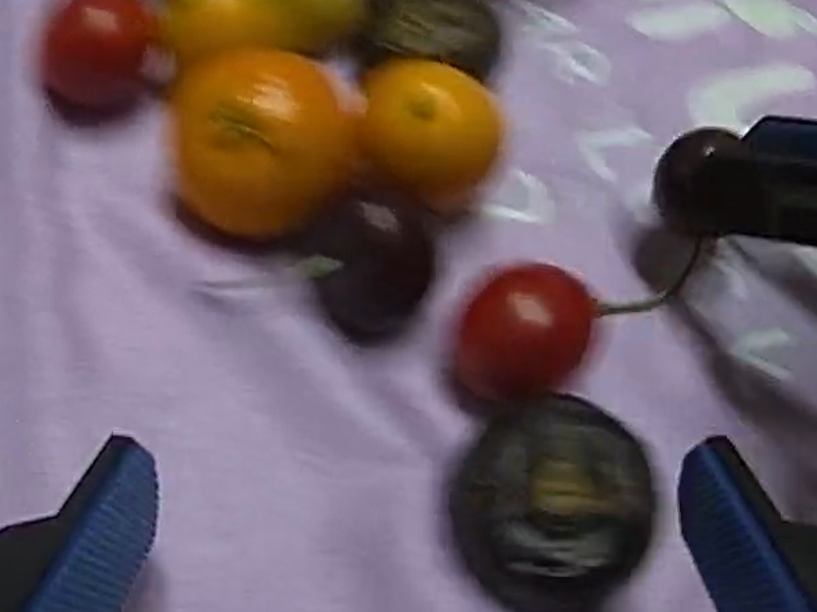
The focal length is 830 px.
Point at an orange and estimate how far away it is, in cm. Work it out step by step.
Location: (261, 127)
Edge pixels: (263, 49), (263, 240)
Apparent size = 240 − 49 = 191 px
Physical size ≈ 4.0 cm
Distance from the camera = focal length × physical size / apparent size = 830 × 4.0 / 191 = 17.4 cm
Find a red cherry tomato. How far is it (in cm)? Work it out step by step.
Location: (522, 339)
Edge pixels: (461, 318), (588, 350)
Apparent size = √((588 − 461)² + (350 − 318)²) = 131 px
Physical size ≈ 2.6 cm
Distance from the camera = focal length × physical size / apparent size = 830 × 2.6 / 131 = 16.5 cm
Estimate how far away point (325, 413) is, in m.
0.16
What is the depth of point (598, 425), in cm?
14.8
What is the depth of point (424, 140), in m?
0.17
